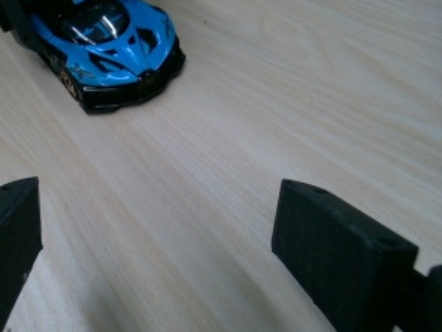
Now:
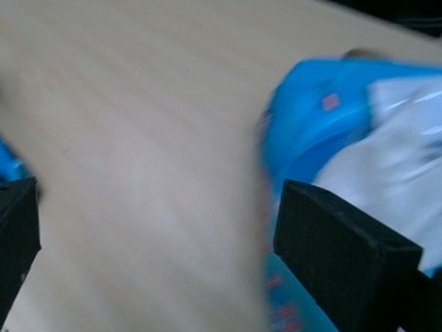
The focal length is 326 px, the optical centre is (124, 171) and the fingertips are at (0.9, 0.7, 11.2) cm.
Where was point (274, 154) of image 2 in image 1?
out of view
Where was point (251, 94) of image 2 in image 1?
out of view
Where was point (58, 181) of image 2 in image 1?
[200, 53]
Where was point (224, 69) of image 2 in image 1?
out of view
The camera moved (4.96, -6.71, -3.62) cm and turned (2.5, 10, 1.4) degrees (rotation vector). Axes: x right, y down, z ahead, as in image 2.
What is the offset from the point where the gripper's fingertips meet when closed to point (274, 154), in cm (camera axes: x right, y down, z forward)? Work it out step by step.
Same point in image 1: out of view, so can't triangulate
Depth by eye ≈ 19.7 cm
Right of the camera = (x - centre x) * depth / focal length = (274 - 124) * 19.7 / 326 = 9.1 cm
Down from the camera = (y - centre y) * depth / focal length = (154 - 171) * 19.7 / 326 = -1.0 cm
From the fingertips = (right, down, depth) - fingertips = (9.1, -1.0, 19.7) - (0.9, 0.7, 11.2) = (8.2, -1.7, 8.5) cm
Would the fingertips close on that exact spot? no
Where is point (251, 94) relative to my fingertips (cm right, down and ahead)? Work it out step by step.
Same point in image 1: out of view, so can't triangulate
Depth by eye ≈ 27.9 cm
Right of the camera = (x - centre x) * depth / focal length = (251 - 124) * 27.9 / 326 = 10.9 cm
Down from the camera = (y - centre y) * depth / focal length = (94 - 171) * 27.9 / 326 = -6.6 cm
From the fingertips = (right, down, depth) - fingertips = (10.9, -6.6, 27.9) - (0.9, 0.7, 11.2) = (10.0, -7.3, 16.7) cm
Would the fingertips close on that exact spot? no
